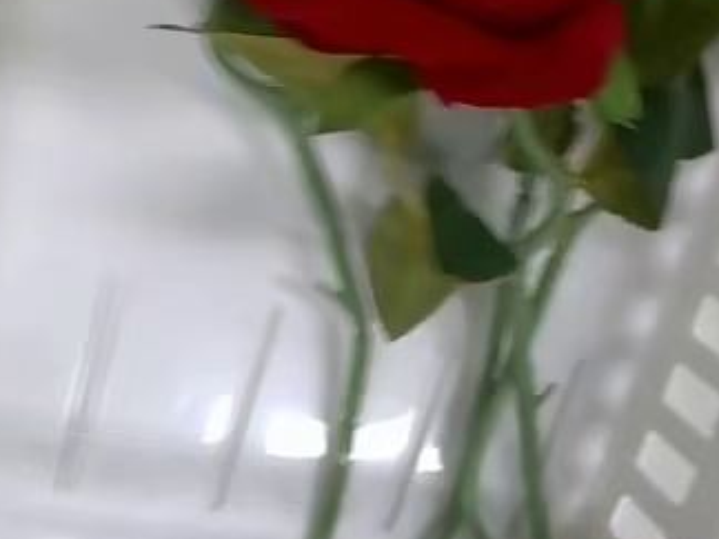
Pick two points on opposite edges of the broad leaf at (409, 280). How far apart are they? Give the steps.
True size ≈ 3.4 cm
Edges: (379, 214), (426, 317)
Size in the image = √((426 − 379)² + (317 − 214)²) = 113 px
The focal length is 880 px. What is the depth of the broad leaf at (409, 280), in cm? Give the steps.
Depth = focal length × true size ÷ size in the image = 880 × 3.4 ÷ 113 = 26.5 cm
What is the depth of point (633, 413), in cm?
30.0
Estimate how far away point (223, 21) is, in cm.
22.2
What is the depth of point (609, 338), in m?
0.29
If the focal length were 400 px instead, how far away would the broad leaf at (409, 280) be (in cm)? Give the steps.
Depth = focal length × true size ÷ size in the image = 400 × 3.4 ÷ 113 = 12.0 cm
